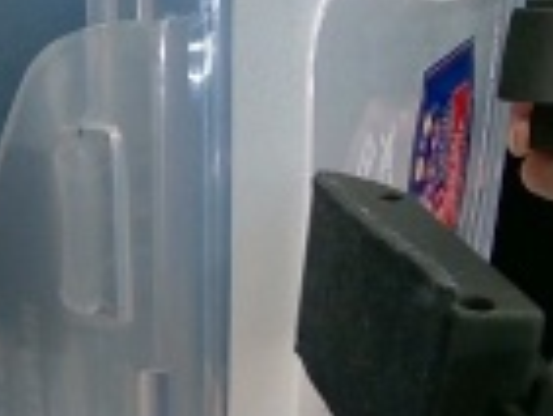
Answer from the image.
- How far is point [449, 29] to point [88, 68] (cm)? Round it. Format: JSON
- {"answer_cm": 15}
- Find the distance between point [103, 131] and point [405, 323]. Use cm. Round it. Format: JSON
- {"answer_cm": 4}
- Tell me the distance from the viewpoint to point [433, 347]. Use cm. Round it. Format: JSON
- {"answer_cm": 9}
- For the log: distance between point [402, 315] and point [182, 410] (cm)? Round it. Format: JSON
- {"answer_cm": 3}
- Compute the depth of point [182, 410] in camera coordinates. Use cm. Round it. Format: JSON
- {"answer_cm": 11}
